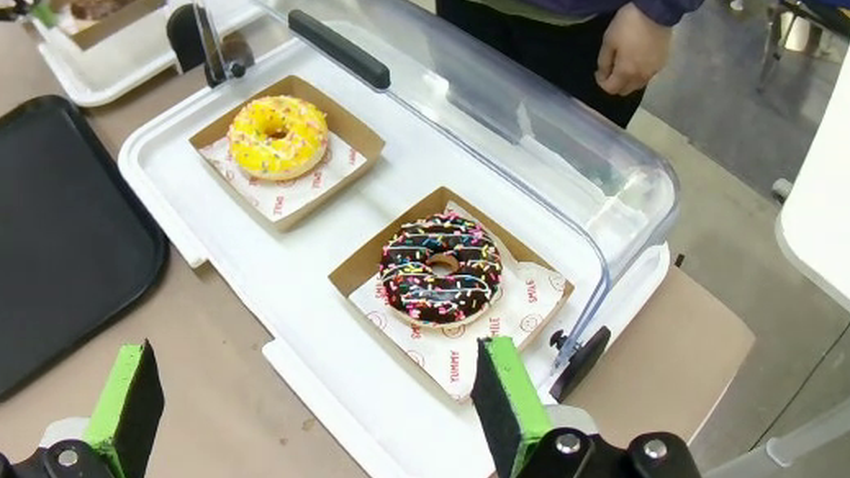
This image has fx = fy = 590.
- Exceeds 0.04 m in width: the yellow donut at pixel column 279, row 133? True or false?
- True.
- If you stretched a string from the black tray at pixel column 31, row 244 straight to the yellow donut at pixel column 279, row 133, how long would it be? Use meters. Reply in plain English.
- A string stretched from the black tray at pixel column 31, row 244 to the yellow donut at pixel column 279, row 133 would measure 0.274 m.
